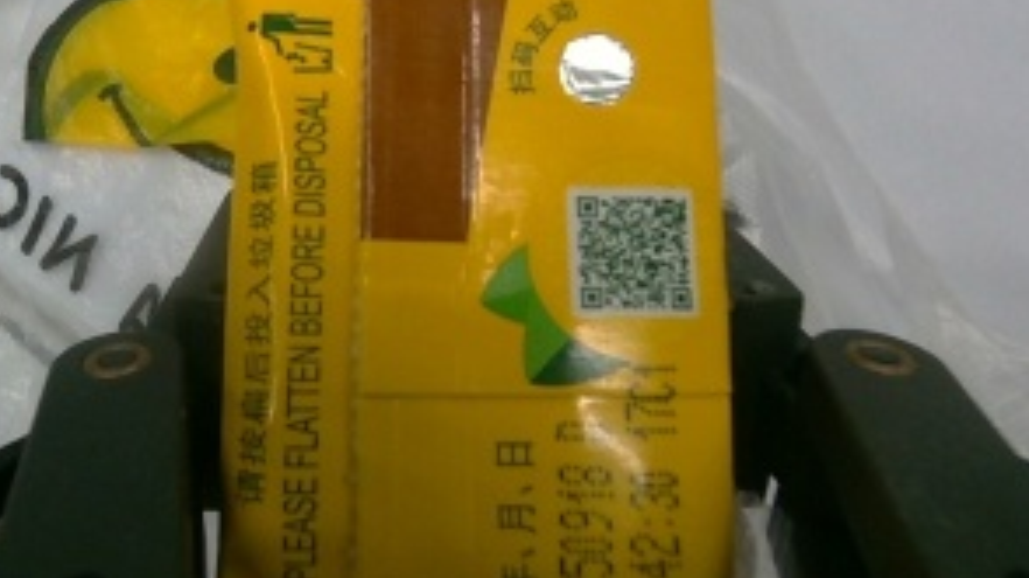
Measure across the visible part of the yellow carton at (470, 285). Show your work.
True size ≈ 4.7 cm
Opposite edges: (229, 285), (726, 285)
Size in the image = 726 - 229 = 497 px
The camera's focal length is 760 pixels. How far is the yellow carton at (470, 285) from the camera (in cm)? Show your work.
Depth = focal length × true size / size in the image = 760 × 4.7 / 497 = 7.2 cm
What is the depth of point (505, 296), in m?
0.07
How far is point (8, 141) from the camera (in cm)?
18.9
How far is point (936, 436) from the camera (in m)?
0.06
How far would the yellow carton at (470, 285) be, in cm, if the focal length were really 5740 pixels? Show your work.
Depth = focal length × true size / size in the image = 5740 × 4.7 / 497 = 54.3 cm
